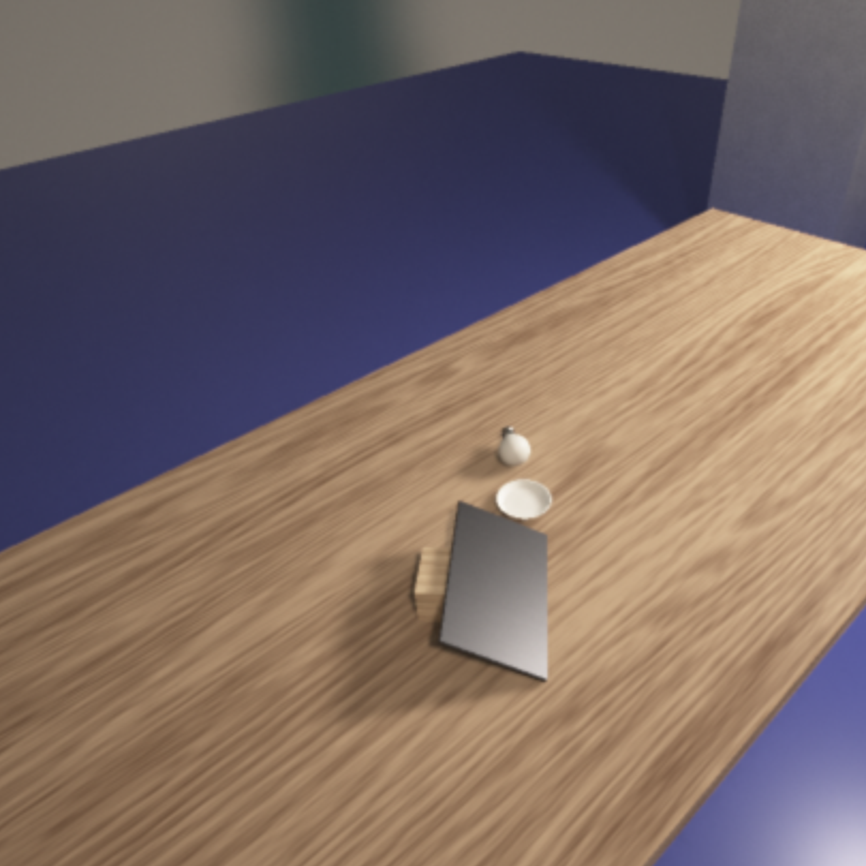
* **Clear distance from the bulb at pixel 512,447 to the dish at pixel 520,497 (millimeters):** 21
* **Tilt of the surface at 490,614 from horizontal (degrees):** 27
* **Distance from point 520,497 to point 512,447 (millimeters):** 50
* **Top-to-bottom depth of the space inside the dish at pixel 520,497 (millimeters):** 6
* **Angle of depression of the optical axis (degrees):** 38
